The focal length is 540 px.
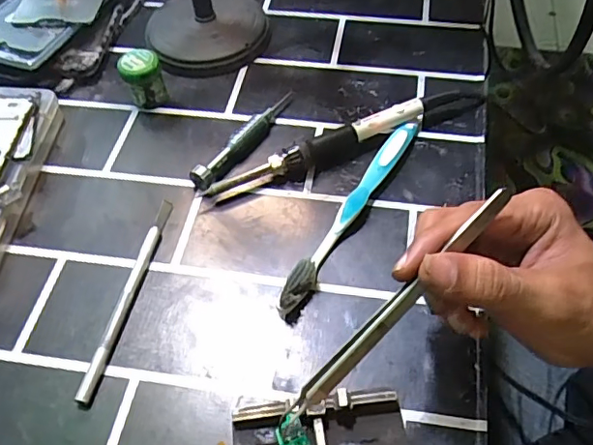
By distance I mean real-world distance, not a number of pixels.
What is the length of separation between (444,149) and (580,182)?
110.8 cm

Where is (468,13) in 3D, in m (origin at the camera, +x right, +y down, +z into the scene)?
(0.177, -0.216, 0.550)

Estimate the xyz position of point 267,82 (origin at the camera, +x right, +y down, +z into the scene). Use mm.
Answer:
(-24, -118, 456)

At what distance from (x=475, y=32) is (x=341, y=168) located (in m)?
0.207

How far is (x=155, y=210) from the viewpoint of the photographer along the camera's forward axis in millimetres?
380

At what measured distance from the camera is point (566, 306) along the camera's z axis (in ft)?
0.743

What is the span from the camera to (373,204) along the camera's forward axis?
0.374 meters

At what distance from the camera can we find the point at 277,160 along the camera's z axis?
1.243 ft

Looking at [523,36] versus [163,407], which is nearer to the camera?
[163,407]

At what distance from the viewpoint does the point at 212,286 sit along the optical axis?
0.339 m

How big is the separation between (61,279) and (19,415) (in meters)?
0.087

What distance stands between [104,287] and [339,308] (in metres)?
0.150

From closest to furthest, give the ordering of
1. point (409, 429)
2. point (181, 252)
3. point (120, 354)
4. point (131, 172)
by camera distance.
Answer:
point (409, 429) < point (120, 354) < point (181, 252) < point (131, 172)

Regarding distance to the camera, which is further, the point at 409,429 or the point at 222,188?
the point at 222,188

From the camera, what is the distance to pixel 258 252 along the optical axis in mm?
354

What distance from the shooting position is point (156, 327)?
33.0 centimetres

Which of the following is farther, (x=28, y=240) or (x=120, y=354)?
(x=28, y=240)

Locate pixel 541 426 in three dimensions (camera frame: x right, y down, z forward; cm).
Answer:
(22.2, 18.5, 48.2)

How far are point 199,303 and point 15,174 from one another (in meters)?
0.160

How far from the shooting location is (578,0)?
6.381ft

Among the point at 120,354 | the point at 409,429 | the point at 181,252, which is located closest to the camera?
the point at 409,429

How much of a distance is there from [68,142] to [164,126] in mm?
75

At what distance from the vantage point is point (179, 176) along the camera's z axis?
0.395 metres
